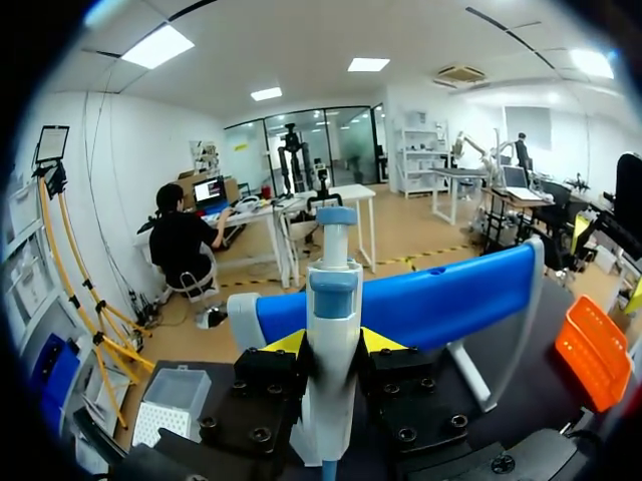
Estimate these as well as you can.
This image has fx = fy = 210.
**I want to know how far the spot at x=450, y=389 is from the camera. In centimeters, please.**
26.5 centimetres.

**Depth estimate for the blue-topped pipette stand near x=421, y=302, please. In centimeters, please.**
14.0 centimetres.

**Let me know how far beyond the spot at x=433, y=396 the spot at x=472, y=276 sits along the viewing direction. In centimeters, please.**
8.4 centimetres.

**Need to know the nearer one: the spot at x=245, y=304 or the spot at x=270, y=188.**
The spot at x=245, y=304.

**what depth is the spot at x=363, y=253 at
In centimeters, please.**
220.0 centimetres.

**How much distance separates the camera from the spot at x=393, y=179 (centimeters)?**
448.8 centimetres.

